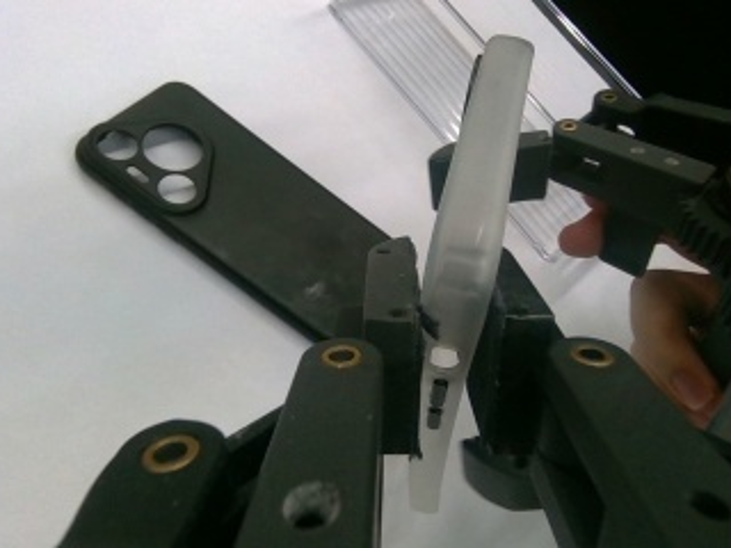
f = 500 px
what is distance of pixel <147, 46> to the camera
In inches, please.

11.5in

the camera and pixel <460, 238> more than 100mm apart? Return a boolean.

false

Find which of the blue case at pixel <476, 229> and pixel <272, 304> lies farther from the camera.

pixel <272, 304>

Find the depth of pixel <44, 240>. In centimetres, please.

22.6cm

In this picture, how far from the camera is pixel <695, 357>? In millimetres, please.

158mm

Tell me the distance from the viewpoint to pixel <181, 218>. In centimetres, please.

24.3cm

